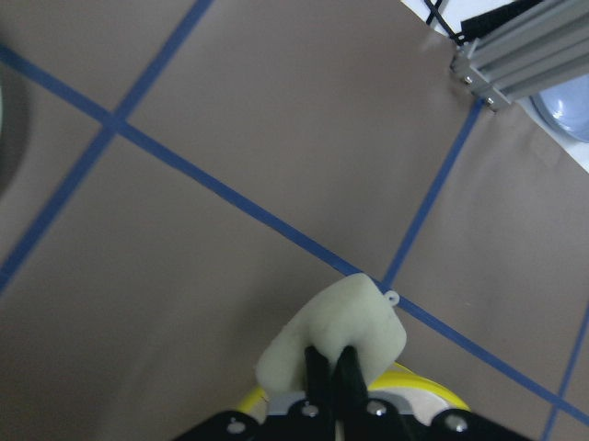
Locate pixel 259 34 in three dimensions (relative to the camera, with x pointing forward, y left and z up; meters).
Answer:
(0.324, 0.030, 0.142)

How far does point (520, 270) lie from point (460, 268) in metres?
0.076

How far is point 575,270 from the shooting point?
449 mm

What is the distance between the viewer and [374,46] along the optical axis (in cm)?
36.4

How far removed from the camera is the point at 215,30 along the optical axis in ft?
1.021

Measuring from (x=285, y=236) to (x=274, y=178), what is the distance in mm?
45

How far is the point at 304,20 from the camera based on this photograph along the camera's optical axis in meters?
0.340

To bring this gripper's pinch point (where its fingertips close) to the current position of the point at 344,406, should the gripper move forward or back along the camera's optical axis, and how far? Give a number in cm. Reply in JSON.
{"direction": "back", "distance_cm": 3.8}

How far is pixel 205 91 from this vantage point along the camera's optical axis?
1.004ft

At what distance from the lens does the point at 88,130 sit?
0.274 metres

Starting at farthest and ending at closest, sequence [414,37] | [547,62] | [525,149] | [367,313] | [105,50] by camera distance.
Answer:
[525,149], [414,37], [547,62], [105,50], [367,313]

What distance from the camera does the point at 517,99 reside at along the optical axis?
15.39 inches

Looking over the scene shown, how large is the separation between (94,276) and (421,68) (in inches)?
12.42

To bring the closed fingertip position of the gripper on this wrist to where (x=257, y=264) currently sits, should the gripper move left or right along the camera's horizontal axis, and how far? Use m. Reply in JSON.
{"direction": "left", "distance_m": 0.042}

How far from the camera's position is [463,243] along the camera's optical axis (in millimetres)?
391

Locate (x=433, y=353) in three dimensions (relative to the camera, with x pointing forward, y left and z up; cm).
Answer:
(37.1, -11.7, -11.7)

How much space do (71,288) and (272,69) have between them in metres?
0.210

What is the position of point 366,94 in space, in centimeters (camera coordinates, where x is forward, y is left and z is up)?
(35.8, -5.7, 10.6)

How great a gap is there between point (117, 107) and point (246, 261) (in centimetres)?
13.7

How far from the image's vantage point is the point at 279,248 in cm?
32.1

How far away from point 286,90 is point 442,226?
0.597 feet

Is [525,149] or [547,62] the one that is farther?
[525,149]

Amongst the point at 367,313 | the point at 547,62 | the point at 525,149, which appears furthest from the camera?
the point at 525,149

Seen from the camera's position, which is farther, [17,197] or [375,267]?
[375,267]

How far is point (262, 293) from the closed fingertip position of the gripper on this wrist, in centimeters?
15.9

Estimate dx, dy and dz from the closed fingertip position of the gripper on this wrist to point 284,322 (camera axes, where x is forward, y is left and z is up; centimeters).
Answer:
(15.9, 2.2, -1.9)
